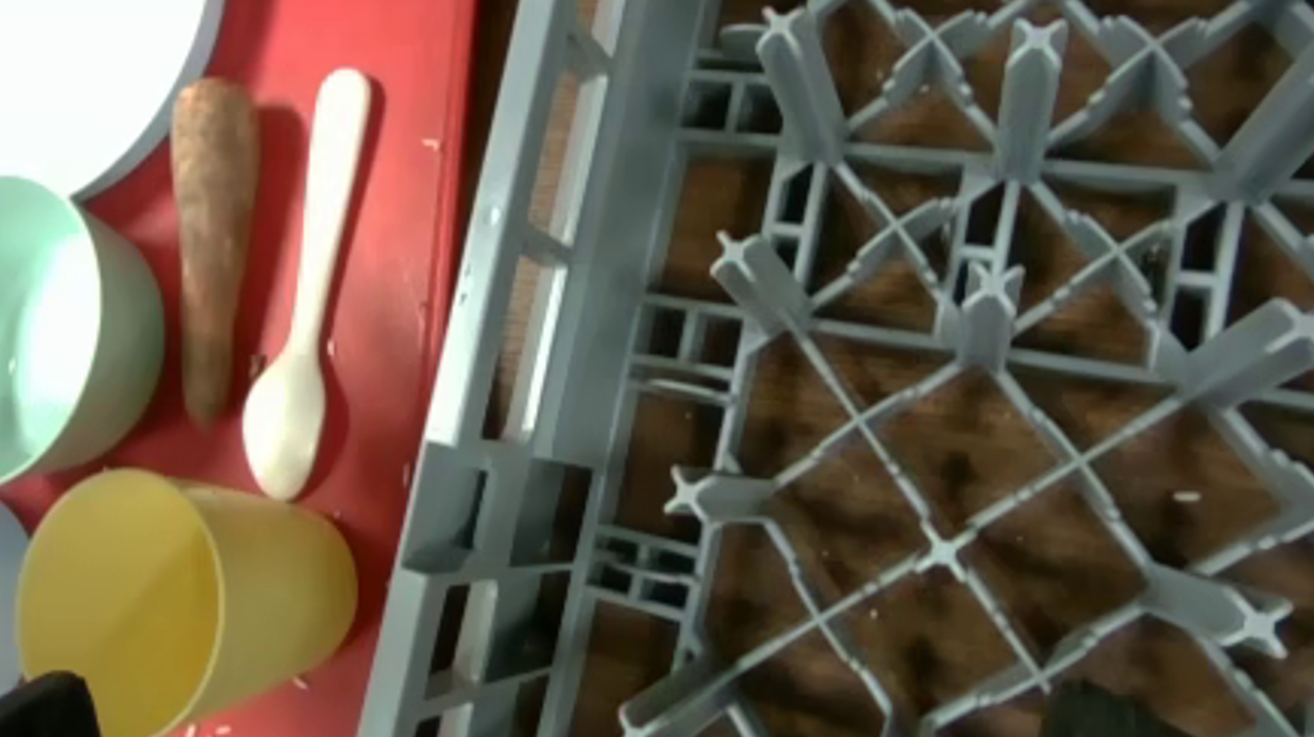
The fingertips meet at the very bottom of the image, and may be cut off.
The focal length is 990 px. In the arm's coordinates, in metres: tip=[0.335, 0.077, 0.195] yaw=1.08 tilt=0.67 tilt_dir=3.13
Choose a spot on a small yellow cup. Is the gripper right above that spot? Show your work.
Small yellow cup: at (189, 577)
Going straight down, the gripper lands at: (798, 598)
Offset right in the picture: about -0.191 m
Offset up in the picture: about 0.000 m
Picture right, in the arm's axes = (cos(yaw), sin(yaw)) = (cos(1.08), sin(1.08)) = (0.471, 0.882)
Picture up, in the arm's axes = (-sin(yaw), cos(yaw)) = (-0.882, 0.471)
Move = offset right * picture right + offset up * picture up = -0.191 * (0.471, 0.882) + 0.000 * (-0.882, 0.471) = (-0.090, -0.168) m
Target = tip + move = (0.335, 0.077) + (-0.090, -0.168) = (0.245, -0.091) m
Distance to move = sqrt((-0.090)^2 + (-0.168)^2) = 0.191 m
Lined up (within 0.02 m)? 0.191 >= 0.02, so no
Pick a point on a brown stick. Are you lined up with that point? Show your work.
Brown stick: at (216, 128)
Going straight down, the gripper lands at: (798, 598)
Offset right in the picture: about -0.201 m
Offset up in the picture: about 0.157 m
Picture right, in the arm's axes = (cos(yaw), sin(yaw)) = (cos(1.08), sin(1.08)) = (0.471, 0.882)
Picture up, in the arm's axes = (-sin(yaw), cos(yaw)) = (-0.882, 0.471)
Move = offset right * picture right + offset up * picture up = -0.201 * (0.471, 0.882) + 0.157 * (-0.882, 0.471) = (-0.233, -0.103) m
Target = tip + move = (0.335, 0.077) + (-0.233, -0.103) = (0.102, -0.026) m
Distance to move = sqrt((-0.233)^2 + (-0.103)^2) = 0.255 m
Lined up (within 0.02 m)? 0.255 >= 0.02, so no
